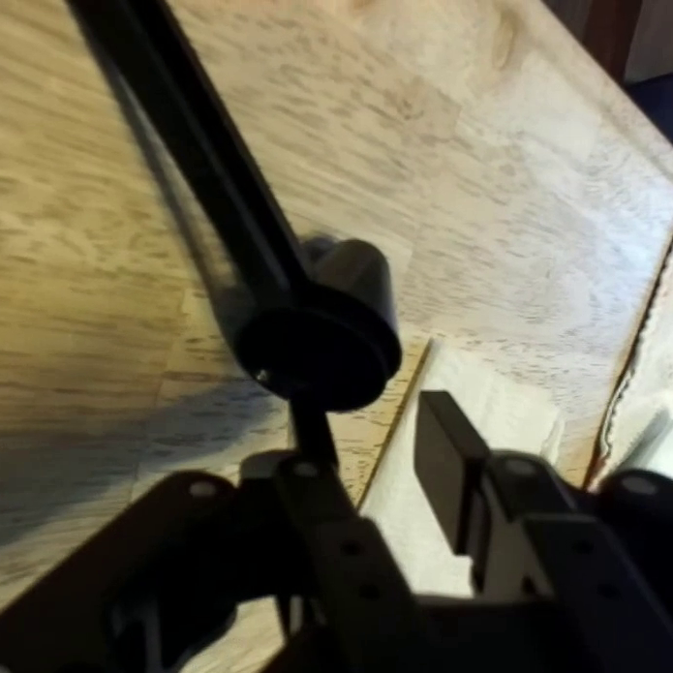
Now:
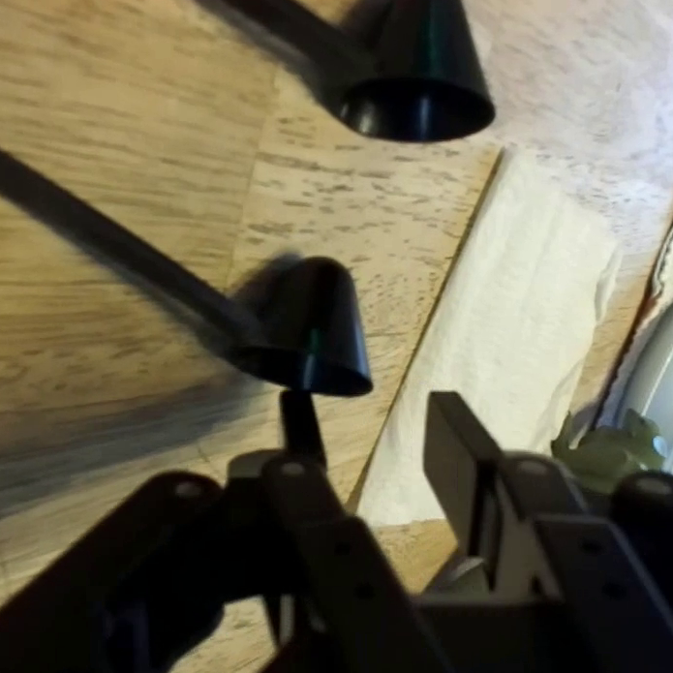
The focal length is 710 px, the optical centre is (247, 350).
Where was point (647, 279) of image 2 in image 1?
[594, 440]
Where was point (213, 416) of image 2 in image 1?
hidden
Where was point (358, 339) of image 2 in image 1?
hidden
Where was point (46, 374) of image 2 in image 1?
out of view
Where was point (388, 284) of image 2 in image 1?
hidden
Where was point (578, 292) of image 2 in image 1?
hidden
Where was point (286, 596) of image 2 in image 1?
on the gripper
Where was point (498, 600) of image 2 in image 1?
on the gripper
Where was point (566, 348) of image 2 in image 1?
hidden
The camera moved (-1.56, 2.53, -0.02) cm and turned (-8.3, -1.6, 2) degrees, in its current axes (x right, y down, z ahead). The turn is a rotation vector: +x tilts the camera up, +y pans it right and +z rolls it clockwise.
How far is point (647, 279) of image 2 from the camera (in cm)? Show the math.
In image 1: (594, 440)
Lens distortion: small
Without the rotation = (594, 440) rotated by (8.3, 1.6, -2) degrees = (618, 325)
Disparity in y = 325 − 279 = 46 px
Pixels from centre = 325 − 350 = -25 px
Depth = (focal length × move down − pixels from centre × move ahead) ÷ disparity = (710 × 2.53 − (-25) × (-0.02)) ÷ 46 = (1796.3 − 0.5) ÷ 46 = 1795.8 ÷ 46 = 39.0 cm
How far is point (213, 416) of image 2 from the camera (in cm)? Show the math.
In image 1: hidden, so can't triangulate
Depth ≈ 17.5 cm
